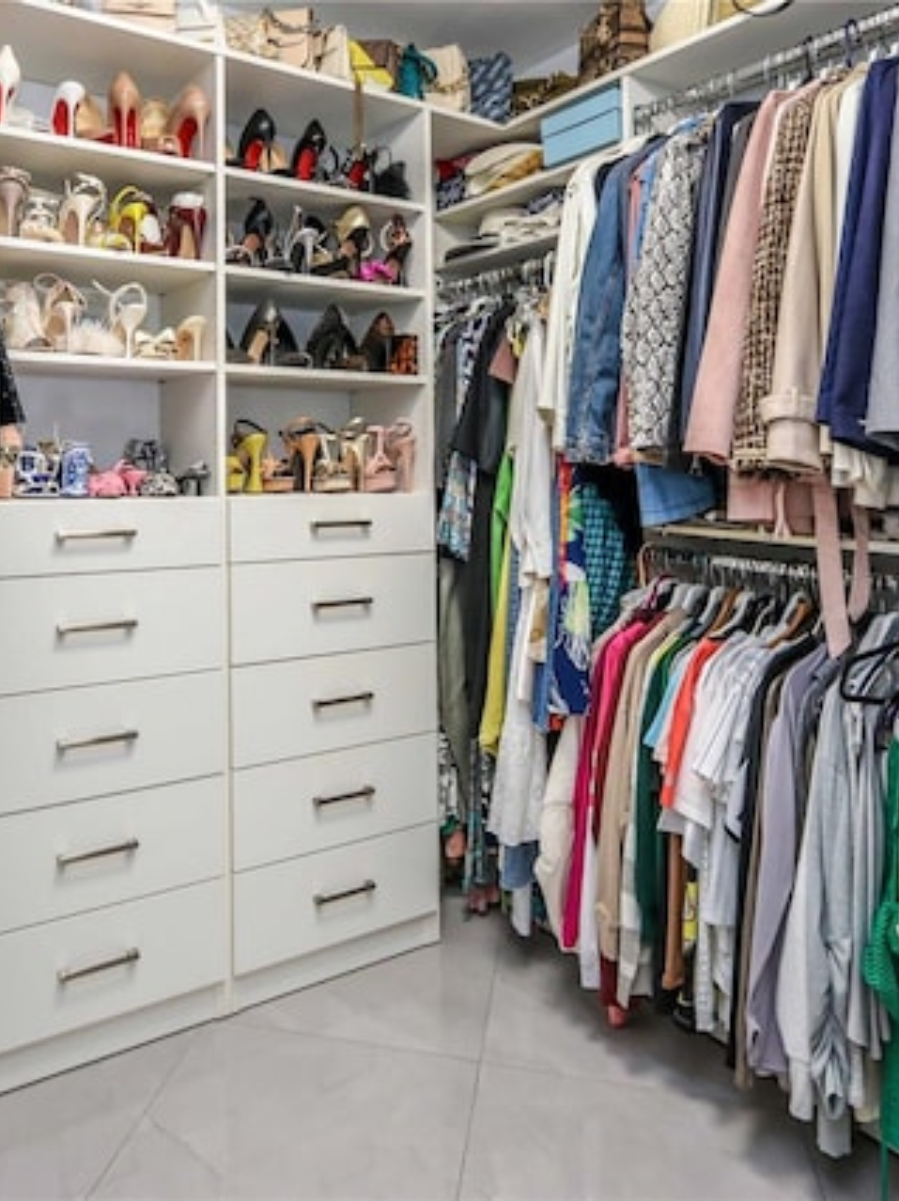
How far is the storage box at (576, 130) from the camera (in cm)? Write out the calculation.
Edge pixels: (540, 143), (623, 109)
Real span ≈ 20.1 cm
Apparent span = sqrt((623 - 540)^2 + (143 - 109)^2) = 90 px
Focal length ≈ 1040 px
Distance from the camera = focal length * real span / apparent span = 1040 * 20.1 / 90 = 232.3 cm
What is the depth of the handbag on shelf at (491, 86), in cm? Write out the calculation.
Edge pixels: (494, 53), (494, 121)
Real span ≈ 17.9 cm
Apparent span = 121 - 53 = 68 px
Distance from the camera = focal length * real span / apparent span = 1040 * 17.9 / 68 = 273.8 cm
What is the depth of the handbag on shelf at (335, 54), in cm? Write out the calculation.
Edge pixels: (338, 25), (338, 79)
Real span ≈ 12.4 cm
Apparent span = 79 - 25 = 54 px
Distance from the camera = focal length * real span / apparent span = 1040 * 12.4 / 54 = 238.8 cm
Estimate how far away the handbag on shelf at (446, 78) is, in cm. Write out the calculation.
Edge pixels: (447, 44), (451, 111)
Real span ≈ 16.8 cm
Apparent span = sqrt((451 - 447)^2 + (111 - 44)^2) = 67 px
Distance from the camera = focal length * real span / apparent span = 1040 * 16.8 / 67 = 260.8 cm
